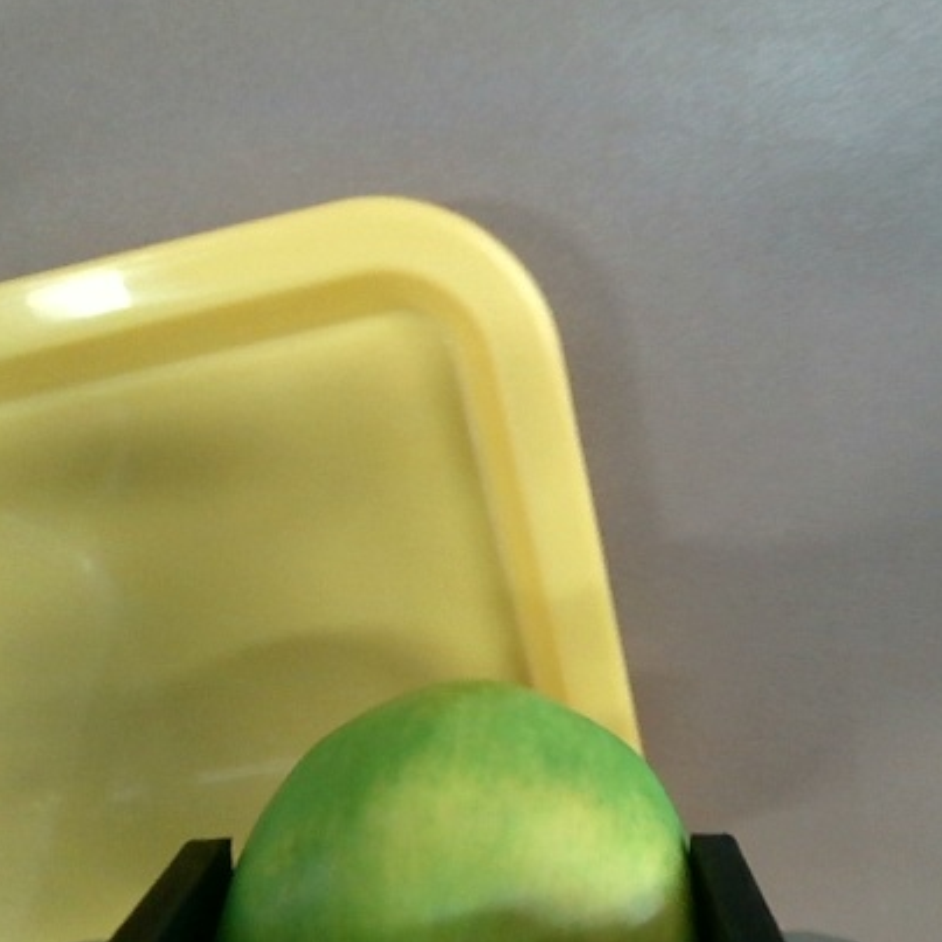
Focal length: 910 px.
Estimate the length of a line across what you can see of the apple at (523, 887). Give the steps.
True span ≈ 6.7 cm
Edge pixels: (234, 887), (689, 887)
Span in the image = 689 − 234 = 455 px
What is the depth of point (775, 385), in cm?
21.6
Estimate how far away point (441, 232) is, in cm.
17.6
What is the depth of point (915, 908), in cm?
26.2
